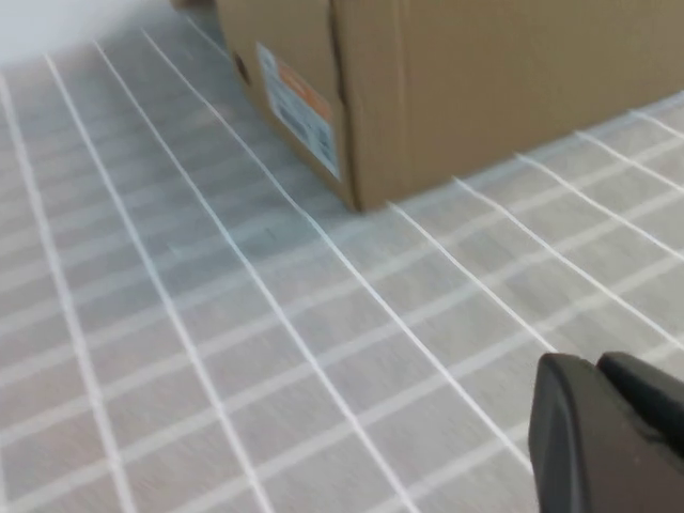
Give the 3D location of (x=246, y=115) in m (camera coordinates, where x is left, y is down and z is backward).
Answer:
(0.070, -0.118, -0.494)

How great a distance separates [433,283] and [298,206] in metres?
0.108

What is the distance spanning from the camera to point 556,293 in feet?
1.051

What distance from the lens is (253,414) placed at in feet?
0.936

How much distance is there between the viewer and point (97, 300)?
1.161 ft

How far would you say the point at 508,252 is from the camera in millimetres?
347

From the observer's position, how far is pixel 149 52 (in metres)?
0.605

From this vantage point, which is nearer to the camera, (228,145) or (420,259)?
(420,259)

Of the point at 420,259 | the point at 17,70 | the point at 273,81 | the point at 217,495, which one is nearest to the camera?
the point at 217,495

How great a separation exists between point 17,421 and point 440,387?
0.631 feet

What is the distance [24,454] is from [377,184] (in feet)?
0.759

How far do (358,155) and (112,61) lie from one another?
33.9 centimetres

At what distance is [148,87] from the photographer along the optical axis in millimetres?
550

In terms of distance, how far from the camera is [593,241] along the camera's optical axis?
34.7 centimetres

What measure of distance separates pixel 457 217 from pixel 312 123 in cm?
10.3

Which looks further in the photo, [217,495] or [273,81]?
[273,81]

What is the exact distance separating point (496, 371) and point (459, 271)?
68 mm

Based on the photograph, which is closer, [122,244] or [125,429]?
[125,429]

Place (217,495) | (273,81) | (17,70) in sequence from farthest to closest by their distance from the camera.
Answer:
(17,70)
(273,81)
(217,495)

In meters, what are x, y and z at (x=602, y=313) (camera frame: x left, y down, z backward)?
(-0.124, 0.020, -0.307)

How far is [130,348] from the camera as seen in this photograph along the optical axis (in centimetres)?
32.4

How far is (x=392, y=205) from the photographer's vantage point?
0.390 m

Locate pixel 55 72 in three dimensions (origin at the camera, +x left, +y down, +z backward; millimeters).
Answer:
(256, -180, -593)
